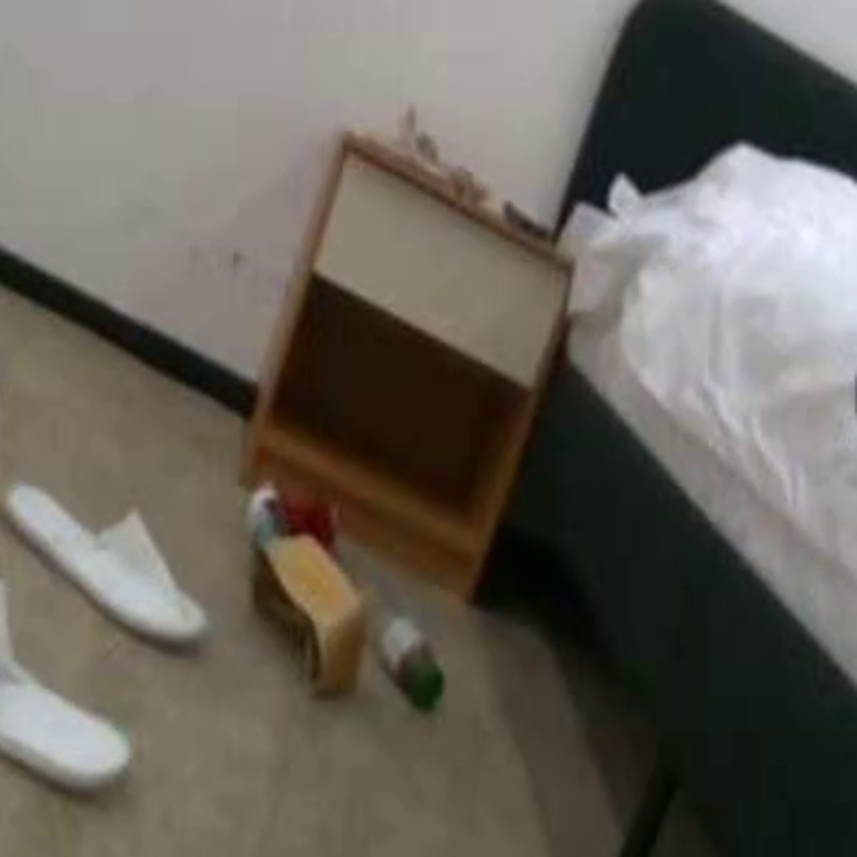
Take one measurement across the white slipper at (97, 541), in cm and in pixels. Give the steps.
True span ≈ 25.6 cm
Endpoints: (34, 486), (203, 634)
Span in the image = √((203 − 34)² + (634 − 486)²) = 225 px
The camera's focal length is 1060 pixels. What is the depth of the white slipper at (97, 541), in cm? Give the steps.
Depth = focal length × true span / span in the image = 1060 × 25.6 / 225 = 120.6 cm
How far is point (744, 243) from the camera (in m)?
1.228
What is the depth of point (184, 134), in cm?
187.0
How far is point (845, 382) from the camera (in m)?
0.865
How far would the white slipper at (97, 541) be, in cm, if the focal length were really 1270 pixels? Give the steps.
Depth = focal length × true span / span in the image = 1270 × 25.6 / 225 = 144.5 cm
